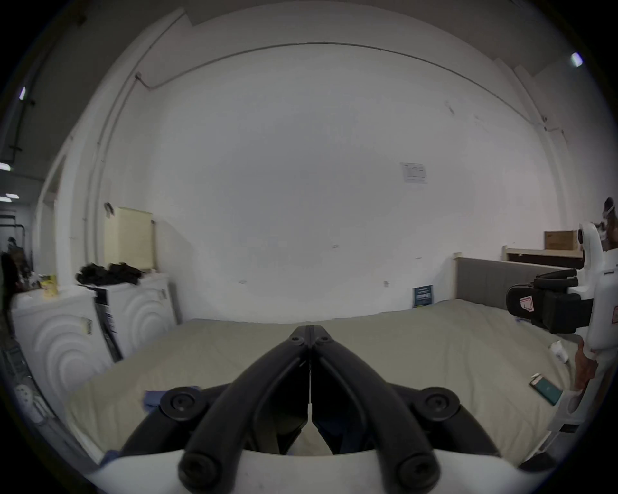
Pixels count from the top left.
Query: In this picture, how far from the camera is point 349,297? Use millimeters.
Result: 1182
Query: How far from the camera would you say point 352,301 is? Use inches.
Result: 46.5
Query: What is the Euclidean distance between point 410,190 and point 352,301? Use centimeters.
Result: 90.4
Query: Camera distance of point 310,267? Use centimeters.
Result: 118.8
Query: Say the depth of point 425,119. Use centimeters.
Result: 114.6
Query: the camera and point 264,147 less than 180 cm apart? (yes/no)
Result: yes
